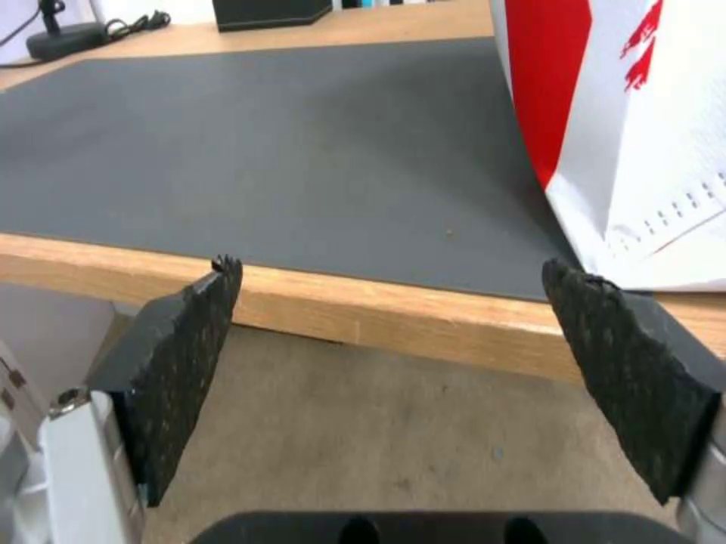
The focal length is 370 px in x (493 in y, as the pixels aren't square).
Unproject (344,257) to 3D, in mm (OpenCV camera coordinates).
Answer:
(-12, -6, 218)

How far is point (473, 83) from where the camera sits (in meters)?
0.38

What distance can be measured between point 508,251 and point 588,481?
0.92 meters

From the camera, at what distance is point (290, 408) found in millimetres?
1121

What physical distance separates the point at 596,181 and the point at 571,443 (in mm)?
962

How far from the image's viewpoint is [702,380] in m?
0.07

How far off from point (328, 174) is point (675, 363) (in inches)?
9.36

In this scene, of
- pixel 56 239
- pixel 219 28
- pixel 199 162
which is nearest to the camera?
pixel 56 239

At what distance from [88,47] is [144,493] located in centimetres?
93.8

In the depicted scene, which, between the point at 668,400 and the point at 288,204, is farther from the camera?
the point at 288,204

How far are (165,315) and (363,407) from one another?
1042 mm

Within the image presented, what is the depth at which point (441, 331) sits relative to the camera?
0.607 feet

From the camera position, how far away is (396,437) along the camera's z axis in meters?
1.02

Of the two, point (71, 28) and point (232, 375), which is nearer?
point (71, 28)

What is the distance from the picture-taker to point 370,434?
3.391ft

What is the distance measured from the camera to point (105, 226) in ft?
0.91

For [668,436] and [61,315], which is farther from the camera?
[61,315]

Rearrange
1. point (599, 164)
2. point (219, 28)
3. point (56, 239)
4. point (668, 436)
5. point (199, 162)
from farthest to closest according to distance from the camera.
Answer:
point (219, 28), point (199, 162), point (56, 239), point (599, 164), point (668, 436)

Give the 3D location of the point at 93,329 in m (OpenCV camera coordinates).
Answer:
(-0.952, 0.154, 1.280)

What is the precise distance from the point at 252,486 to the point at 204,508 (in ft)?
0.41

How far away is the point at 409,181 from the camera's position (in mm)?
264

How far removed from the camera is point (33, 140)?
1.377 ft

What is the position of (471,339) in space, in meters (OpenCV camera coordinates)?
(0.053, 0.026, 0.182)
